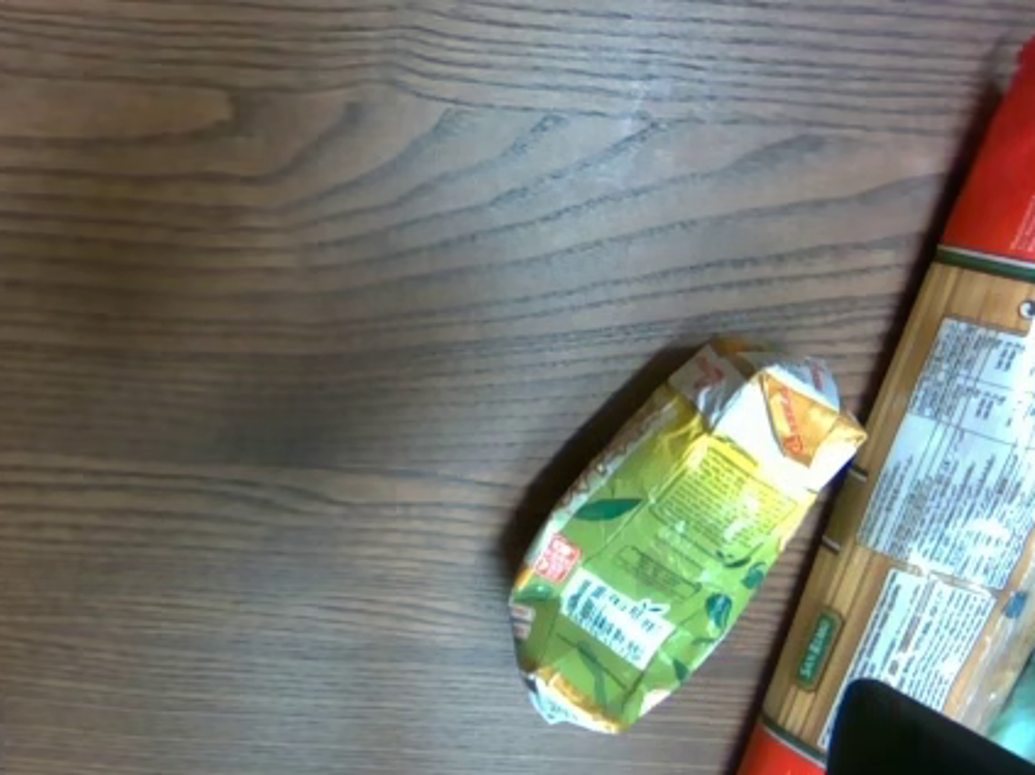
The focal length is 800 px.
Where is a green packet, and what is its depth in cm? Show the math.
Pixel: (676, 517)
Opposite edges: (541, 712), (791, 358)
Size in pixels = sqrt((791 - 541)^2 + (712 - 358)^2) = 433 px
True size ≈ 13.6 cm
Depth = focal length * true size / size in pixels = 800 * 13.6 / 433 = 25.1 cm
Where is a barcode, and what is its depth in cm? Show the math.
Pixel: (622, 622)
Opposite edges: (575, 584), (658, 645)
Size in pixels = sqrt((658 - 575)^2 + (645 - 584)^2) = 103 px
True size ≈ 3.5 cm
Depth = focal length * true size / size in pixels = 800 * 3.5 / 103 = 27.2 cm
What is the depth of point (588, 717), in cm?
25.9
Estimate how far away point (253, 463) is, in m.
0.287
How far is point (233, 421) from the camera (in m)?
0.281
